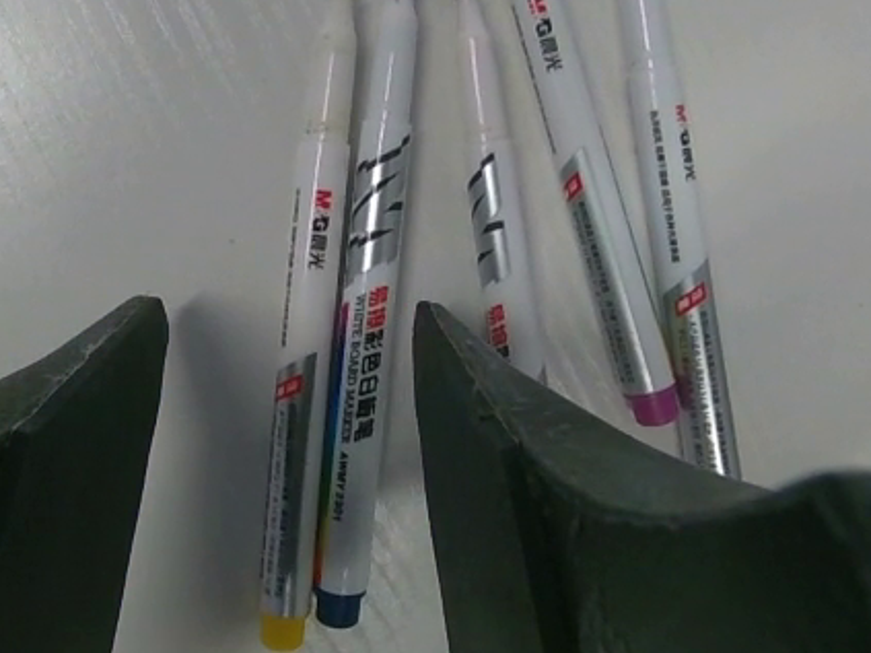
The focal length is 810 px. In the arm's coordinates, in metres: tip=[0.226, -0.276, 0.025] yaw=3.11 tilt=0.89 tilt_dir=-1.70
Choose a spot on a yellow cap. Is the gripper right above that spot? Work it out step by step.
Yellow cap: pixel (283, 633)
Spot straight below the gripper: (320, 321)
Error right in the image ≈ -0.007 m
Error up in the image ≈ -0.061 m
Image right, in the arm's axes = (cos(yaw), sin(yaw)) = (cos(3.11), sin(3.11)) = (-1.000, 0.032)
Image up, in the arm's axes = (-sin(yaw), cos(yaw)) = (-0.032, -1.000)
Move = error right · image right + error up · image up = -0.007 · (-1.000, 0.032) + (-0.061) · (-0.032, -1.000) = (0.009, 0.061) m
New position = tip + move = (0.226, -0.276) + (0.009, 0.061) = (0.235, -0.215) m
Distance to move = √(0.009² + 0.061²) = 0.062 m
Lined up (within 0.02 m)? 0.062 ≥ 0.02, so no
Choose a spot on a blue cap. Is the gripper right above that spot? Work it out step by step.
Blue cap: pixel (336, 610)
Spot straight below the gripper: (320, 321)
Error right in the image ≈ 0.004 m
Error up in the image ≈ -0.057 m
Image right, in the arm's axes = (cos(yaw), sin(yaw)) = (cos(3.11), sin(3.11)) = (-1.000, 0.032)
Image up, in the arm's axes = (-sin(yaw), cos(yaw)) = (-0.032, -1.000)
Move = error right · image right + error up · image up = 0.004 · (-1.000, 0.032) + (-0.057) · (-0.032, -1.000) = (-0.002, 0.057) m
New position = tip + move = (0.226, -0.276) + (-0.002, 0.057) = (0.224, -0.219) m
Distance to move = √((-0.002)² + 0.057²) = 0.057 m
Lined up (within 0.02 m)? 0.057 ≥ 0.02, so no
